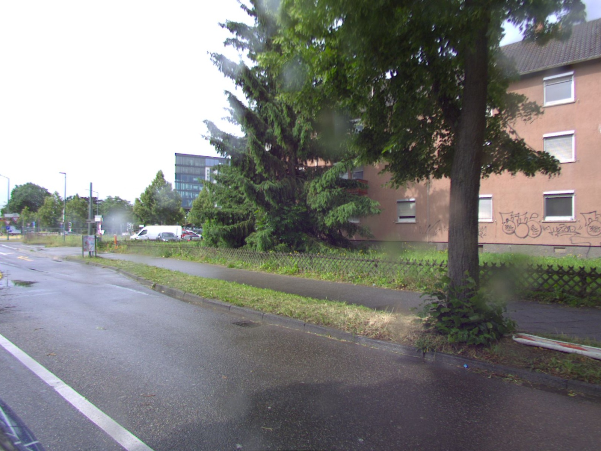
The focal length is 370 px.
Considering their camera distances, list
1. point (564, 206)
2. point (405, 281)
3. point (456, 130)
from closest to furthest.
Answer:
point (456, 130) → point (405, 281) → point (564, 206)

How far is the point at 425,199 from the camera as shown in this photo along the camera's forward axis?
22.3 m

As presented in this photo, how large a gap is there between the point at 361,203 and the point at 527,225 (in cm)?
838

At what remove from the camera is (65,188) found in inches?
1456

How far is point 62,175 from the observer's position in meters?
36.7

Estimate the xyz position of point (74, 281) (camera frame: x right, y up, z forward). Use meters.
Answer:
(-7.02, -1.68, 11.61)

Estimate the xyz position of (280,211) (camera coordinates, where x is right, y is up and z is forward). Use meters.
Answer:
(-0.97, 0.64, 18.05)

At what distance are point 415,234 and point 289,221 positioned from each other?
8059 mm

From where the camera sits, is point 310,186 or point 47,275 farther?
point 310,186

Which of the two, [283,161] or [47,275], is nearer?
[47,275]

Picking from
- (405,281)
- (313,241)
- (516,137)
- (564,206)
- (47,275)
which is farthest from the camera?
(564,206)

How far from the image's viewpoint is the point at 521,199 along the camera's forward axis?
19.1 meters

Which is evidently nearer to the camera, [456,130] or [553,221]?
[456,130]

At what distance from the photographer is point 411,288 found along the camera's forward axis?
30.0 ft

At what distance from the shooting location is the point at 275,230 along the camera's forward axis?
17.4 metres

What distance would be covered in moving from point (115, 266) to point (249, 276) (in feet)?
24.7

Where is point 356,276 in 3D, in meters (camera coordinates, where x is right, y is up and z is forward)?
(1.57, -1.39, 10.52)

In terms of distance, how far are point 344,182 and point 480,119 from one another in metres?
15.9

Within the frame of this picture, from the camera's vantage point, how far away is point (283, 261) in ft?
42.3

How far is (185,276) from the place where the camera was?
12.5m

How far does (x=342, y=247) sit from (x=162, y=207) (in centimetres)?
6795

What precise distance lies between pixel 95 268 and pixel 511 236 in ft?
66.4

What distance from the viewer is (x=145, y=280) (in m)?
11.2
